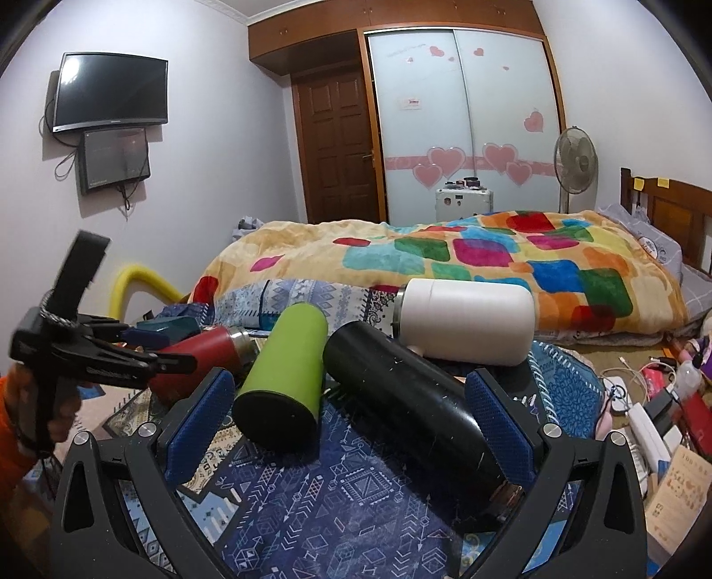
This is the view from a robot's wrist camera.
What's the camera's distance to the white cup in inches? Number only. 9.1
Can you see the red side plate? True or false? false
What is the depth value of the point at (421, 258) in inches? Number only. 24.8
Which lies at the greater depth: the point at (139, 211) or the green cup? point at (139, 211)
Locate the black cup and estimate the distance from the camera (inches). (414, 401), 6.3 inches
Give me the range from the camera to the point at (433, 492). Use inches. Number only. 5.7
